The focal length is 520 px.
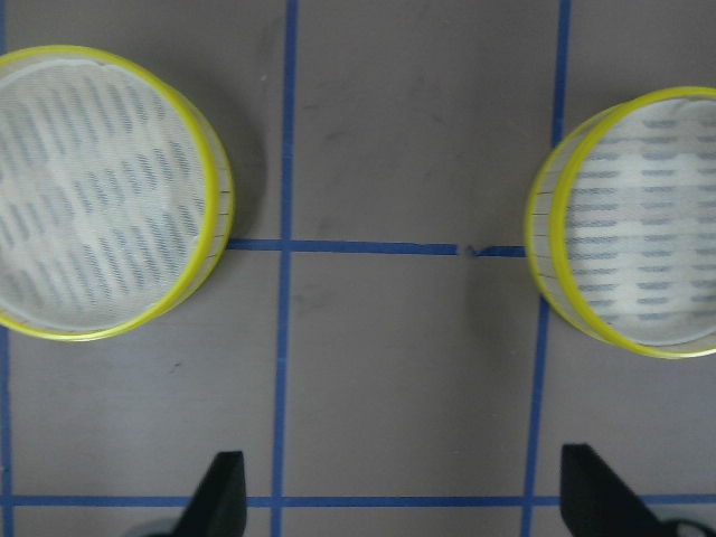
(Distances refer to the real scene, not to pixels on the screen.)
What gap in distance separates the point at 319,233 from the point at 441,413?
0.202 m

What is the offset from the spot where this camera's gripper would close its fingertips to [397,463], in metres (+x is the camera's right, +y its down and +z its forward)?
(0.020, 0.127, 0.326)

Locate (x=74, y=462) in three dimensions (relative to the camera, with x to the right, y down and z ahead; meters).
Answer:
(-0.264, 0.180, 0.468)

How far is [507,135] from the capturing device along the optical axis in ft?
1.504

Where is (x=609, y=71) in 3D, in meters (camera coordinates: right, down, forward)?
(0.217, -0.172, 0.457)

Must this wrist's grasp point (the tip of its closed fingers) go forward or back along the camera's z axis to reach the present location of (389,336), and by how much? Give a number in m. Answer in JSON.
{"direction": "forward", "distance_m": 0.312}

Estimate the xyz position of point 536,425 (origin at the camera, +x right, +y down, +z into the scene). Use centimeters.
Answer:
(16.2, 15.2, 48.9)

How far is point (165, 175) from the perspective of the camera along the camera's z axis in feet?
1.367

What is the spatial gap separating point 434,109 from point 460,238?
0.116 m

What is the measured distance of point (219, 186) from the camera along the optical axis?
40.4 centimetres

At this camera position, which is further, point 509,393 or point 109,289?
point 509,393

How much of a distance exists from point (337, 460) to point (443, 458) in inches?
3.94

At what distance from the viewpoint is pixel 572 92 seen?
1.501 ft

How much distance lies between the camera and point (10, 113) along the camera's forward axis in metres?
0.401

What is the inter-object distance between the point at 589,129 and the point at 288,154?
0.829 ft

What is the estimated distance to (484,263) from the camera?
1.541 feet

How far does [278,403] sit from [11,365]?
23.6cm

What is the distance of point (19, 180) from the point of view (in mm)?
410

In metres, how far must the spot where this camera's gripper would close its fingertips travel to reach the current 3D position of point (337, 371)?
0.317

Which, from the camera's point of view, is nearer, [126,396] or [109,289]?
[109,289]

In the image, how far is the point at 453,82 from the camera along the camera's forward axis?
0.450 metres

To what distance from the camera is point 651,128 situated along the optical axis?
1.504 ft

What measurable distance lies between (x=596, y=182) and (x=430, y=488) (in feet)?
1.057

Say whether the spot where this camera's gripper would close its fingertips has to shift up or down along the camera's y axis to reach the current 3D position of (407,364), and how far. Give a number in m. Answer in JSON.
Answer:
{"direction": "down", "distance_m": 0.031}
